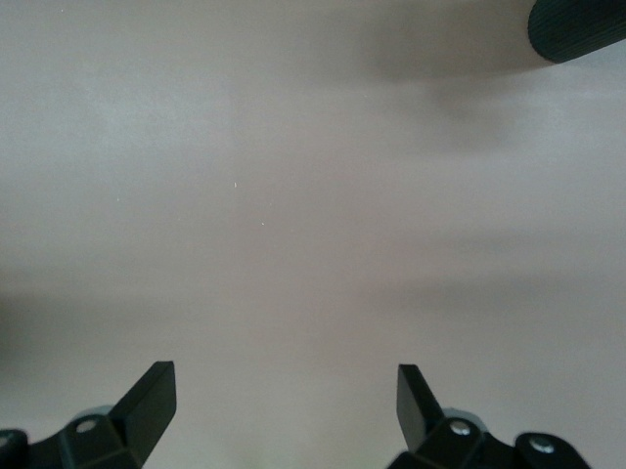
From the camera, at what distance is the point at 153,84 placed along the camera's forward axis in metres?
0.515

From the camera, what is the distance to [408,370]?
5.82 inches

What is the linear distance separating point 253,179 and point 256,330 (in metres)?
0.232

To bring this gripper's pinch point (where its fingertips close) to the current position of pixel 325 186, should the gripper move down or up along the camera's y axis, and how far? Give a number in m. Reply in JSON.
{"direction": "up", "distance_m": 0.131}

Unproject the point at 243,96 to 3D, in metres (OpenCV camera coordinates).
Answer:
(-0.099, -0.192, 0.517)

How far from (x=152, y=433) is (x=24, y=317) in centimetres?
60.5

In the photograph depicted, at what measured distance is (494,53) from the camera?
0.504 metres

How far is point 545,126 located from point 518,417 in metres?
0.458

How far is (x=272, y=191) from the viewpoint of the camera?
54.2cm

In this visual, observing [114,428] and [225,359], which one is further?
[225,359]

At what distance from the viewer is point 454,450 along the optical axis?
3.78 inches

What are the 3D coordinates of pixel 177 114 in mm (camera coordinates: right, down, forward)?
(-191, -168, 522)

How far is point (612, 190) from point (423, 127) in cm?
29.1

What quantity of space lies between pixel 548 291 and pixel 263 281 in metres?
0.431

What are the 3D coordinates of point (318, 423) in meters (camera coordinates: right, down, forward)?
(0.005, 0.308, 0.617)

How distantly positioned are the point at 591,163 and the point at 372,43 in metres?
0.352

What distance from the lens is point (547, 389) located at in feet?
1.970

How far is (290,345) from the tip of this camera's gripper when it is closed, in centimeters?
44.1

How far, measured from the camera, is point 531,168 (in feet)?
1.750

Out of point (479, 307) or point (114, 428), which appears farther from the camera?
point (479, 307)

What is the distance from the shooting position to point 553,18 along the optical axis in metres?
0.438

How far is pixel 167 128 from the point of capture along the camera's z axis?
526 mm

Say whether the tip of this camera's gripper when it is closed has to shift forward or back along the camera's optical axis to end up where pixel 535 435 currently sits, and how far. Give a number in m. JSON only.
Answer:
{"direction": "back", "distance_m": 0.063}

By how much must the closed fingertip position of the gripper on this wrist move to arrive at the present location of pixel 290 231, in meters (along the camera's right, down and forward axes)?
(-0.026, -0.067, 0.390)

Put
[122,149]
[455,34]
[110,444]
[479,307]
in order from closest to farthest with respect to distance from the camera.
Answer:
[110,444] < [455,34] < [122,149] < [479,307]

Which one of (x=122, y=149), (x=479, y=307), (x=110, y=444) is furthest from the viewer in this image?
(x=479, y=307)

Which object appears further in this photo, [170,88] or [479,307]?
[479,307]
